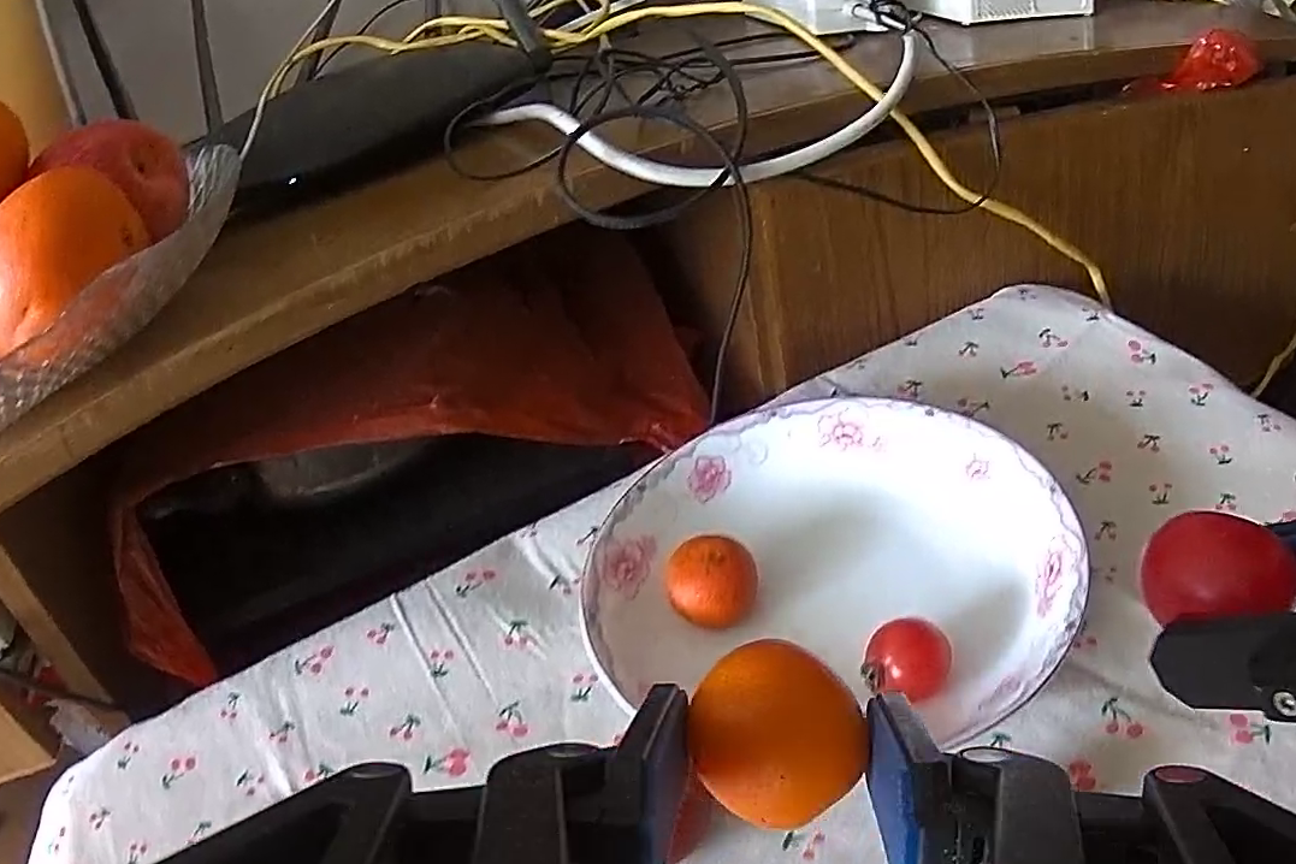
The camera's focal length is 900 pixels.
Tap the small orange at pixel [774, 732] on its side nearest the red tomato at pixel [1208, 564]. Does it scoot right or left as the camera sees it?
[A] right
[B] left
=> B
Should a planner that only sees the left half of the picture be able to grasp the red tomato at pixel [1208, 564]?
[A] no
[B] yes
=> A
